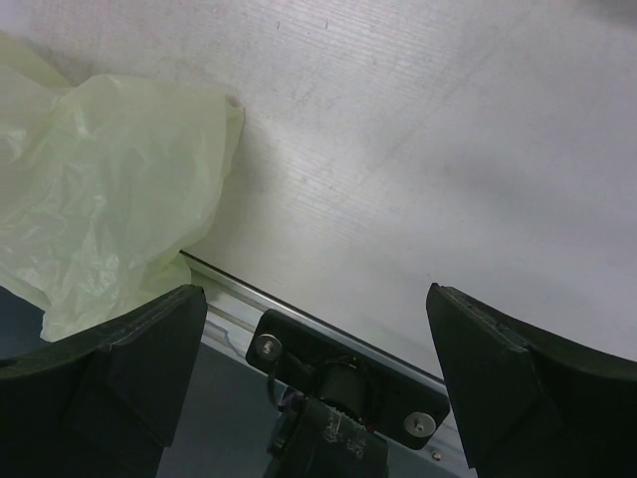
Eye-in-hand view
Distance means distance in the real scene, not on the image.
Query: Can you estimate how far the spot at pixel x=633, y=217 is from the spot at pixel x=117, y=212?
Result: Just about 358 millimetres.
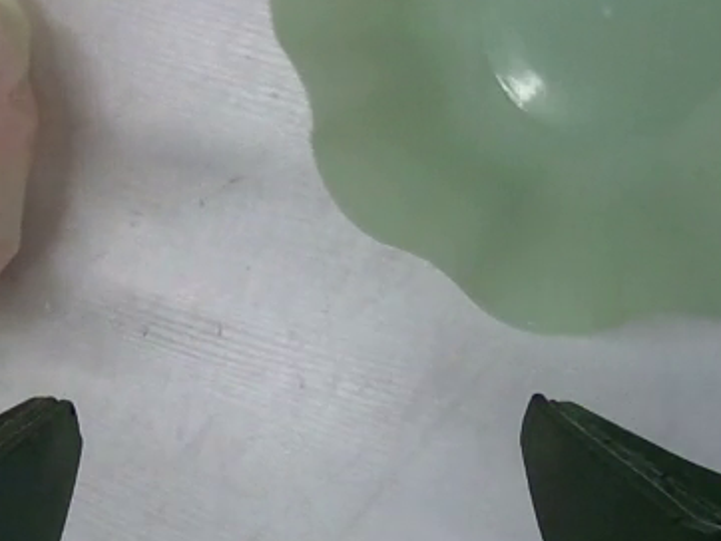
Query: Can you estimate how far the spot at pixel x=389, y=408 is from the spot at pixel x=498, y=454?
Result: Just about 50 millimetres.
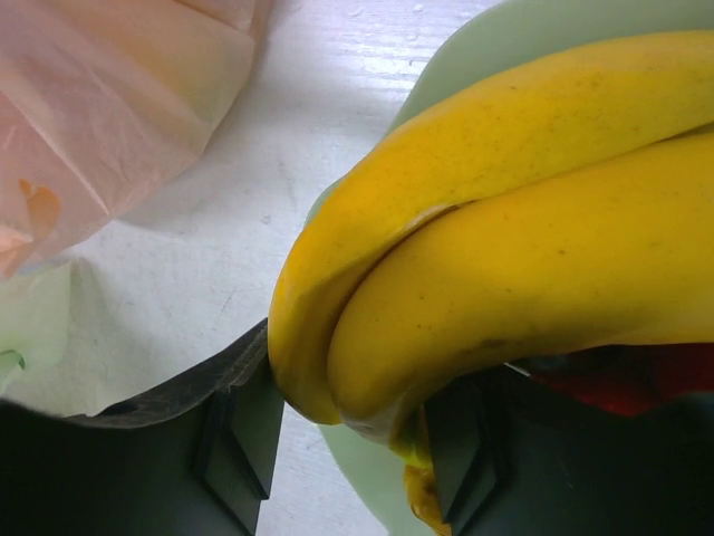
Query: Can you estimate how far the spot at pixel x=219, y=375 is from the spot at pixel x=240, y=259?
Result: Just about 152 millimetres.
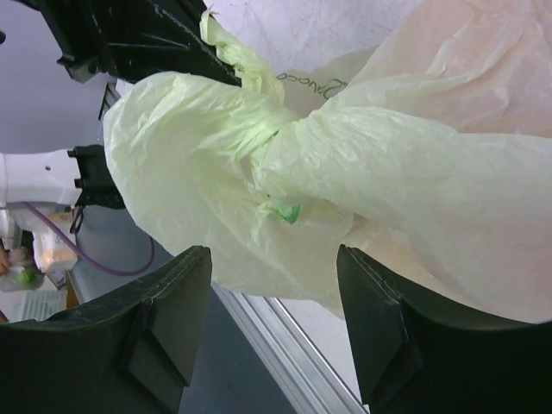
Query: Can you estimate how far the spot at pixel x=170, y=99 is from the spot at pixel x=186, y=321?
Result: Just about 98 millimetres.
